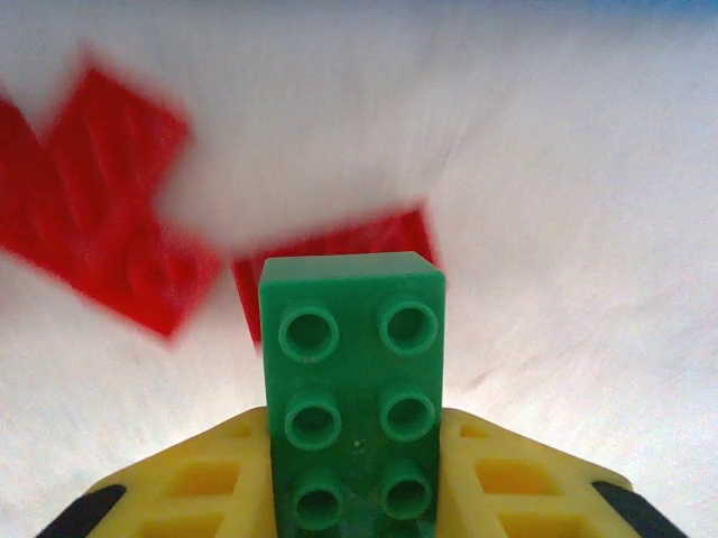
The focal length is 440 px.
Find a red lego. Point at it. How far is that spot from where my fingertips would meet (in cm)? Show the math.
Where the fingertips would meet: at (356, 436), depth ≈ 9.3 cm
Red lego: at (79, 187), depth ≈ 12.9 cm
Forward = object depth - fingertip depth = 12.9 - 9.3 = 3.6 cm
Right of the fingertips ≈ -8.2 cm
Down from the fingertips ≈ -6.0 cm
Total distance = √(forward² + right² + down²) = √(3.6² + (-8.2)² + (-6.0)²) = 10.8 cm
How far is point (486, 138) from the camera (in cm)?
16.4
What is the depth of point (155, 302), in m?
0.136
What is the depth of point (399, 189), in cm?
16.1
